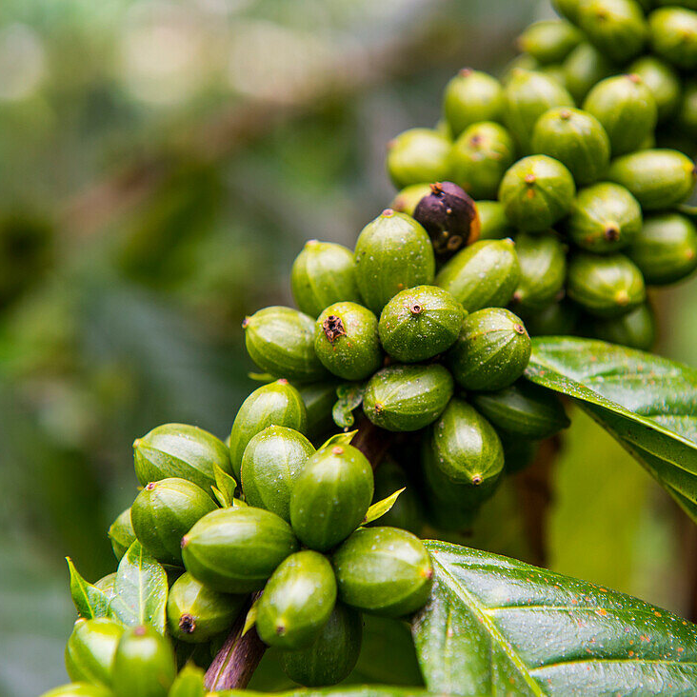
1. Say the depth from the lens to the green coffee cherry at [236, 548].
I'd estimate 133 mm.
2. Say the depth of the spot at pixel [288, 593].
I'd estimate 130 mm.
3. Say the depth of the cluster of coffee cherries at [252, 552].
I'd estimate 134 mm.
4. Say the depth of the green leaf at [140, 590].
I'd estimate 141 mm.
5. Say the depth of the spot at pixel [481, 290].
I'd estimate 160 mm.
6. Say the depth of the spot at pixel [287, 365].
I'd estimate 158 mm.
